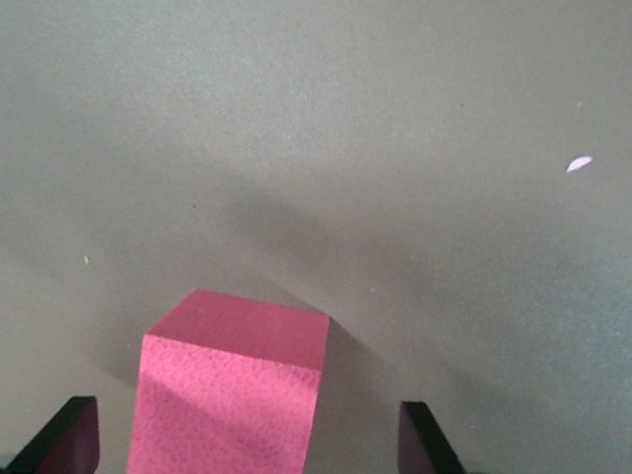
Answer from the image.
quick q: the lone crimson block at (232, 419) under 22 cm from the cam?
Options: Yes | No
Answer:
Yes
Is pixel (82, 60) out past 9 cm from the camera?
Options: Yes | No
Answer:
Yes
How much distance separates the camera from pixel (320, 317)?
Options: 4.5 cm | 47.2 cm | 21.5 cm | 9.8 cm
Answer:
21.5 cm
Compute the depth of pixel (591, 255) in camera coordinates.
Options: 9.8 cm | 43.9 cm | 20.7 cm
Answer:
20.7 cm
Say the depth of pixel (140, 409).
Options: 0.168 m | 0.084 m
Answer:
0.168 m
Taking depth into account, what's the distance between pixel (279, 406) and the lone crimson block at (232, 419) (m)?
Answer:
0.017 m.
